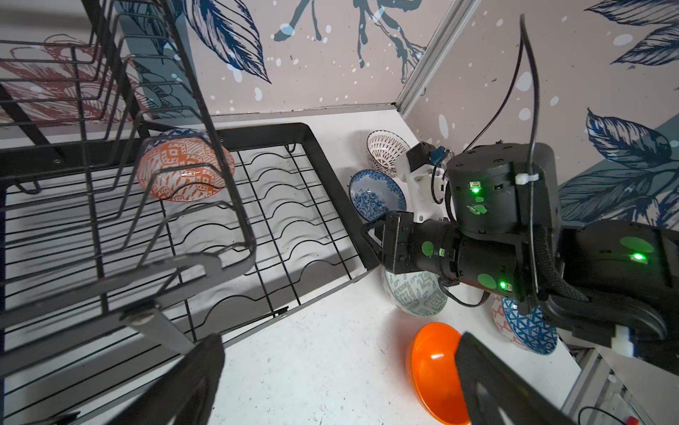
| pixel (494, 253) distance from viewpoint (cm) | 20.3 |
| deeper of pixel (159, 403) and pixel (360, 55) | pixel (360, 55) |
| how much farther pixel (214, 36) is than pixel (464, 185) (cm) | 22.0 |
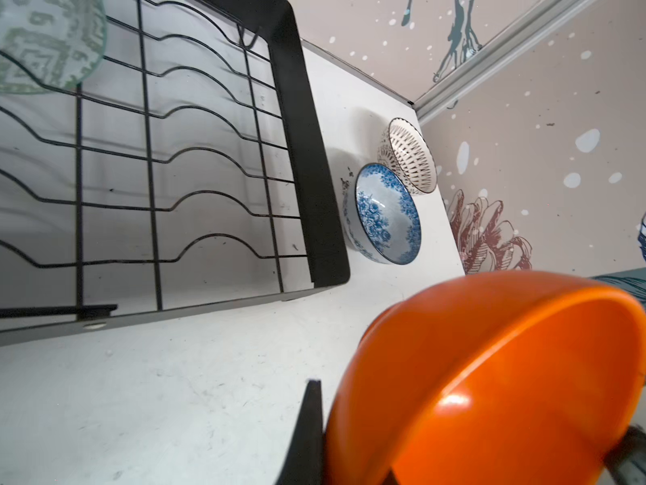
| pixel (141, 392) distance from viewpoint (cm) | 17.9 |
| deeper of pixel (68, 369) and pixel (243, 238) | pixel (243, 238) |
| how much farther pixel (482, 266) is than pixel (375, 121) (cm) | 9.5 |
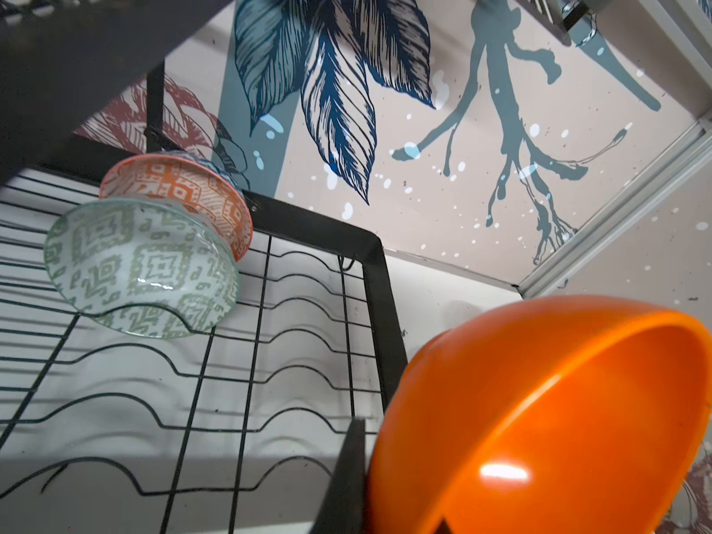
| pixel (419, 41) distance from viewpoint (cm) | 34.6 |
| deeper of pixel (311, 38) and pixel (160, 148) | pixel (311, 38) |
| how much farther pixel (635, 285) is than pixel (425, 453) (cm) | 42.5 |
